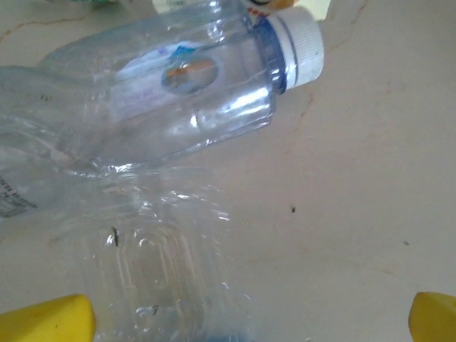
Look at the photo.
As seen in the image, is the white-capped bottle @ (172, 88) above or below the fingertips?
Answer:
above
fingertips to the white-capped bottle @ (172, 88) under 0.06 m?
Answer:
nope
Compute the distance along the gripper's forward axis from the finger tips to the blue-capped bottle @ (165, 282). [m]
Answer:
about 0.048 m
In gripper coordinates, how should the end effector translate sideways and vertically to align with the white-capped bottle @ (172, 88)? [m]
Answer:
left by 0.028 m, up by 0.057 m
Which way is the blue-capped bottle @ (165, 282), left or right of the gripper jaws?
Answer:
left
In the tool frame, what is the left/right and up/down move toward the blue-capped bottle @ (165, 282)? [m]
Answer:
left by 0.040 m, down by 0.032 m
